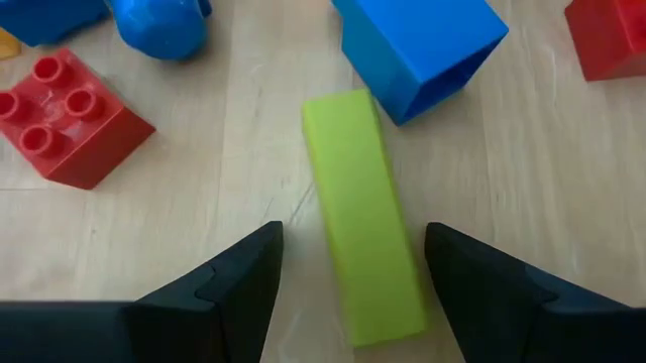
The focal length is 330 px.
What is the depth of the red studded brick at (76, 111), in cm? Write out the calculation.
Physical size ≈ 3.2 cm
Edges: (26, 159), (105, 84)
Size in pixels = sqrt((105 - 26)^2 + (159 - 84)^2) = 109 px
Distance from the camera = focal length * physical size / size in pixels = 330 * 3.2 / 109 = 9.7 cm
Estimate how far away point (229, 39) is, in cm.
12.4
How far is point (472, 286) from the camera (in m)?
0.079
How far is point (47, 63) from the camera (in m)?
0.100
